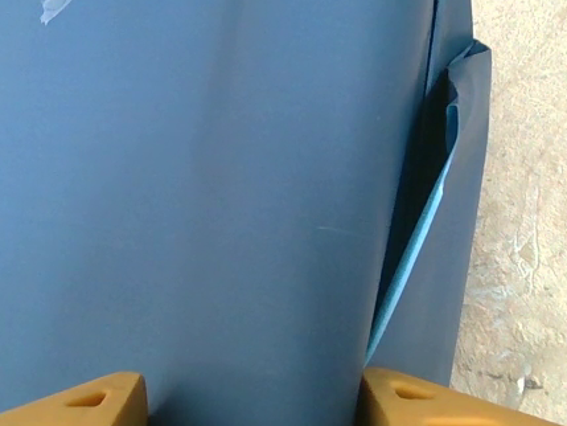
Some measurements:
* **Wrist camera up/down from the tool axis toward the paper at [155, 155]:** up
* **the paper at [155, 155] left/right of gripper:** left
* **forward reach from fingertips to the paper at [155, 155]:** 3 centimetres
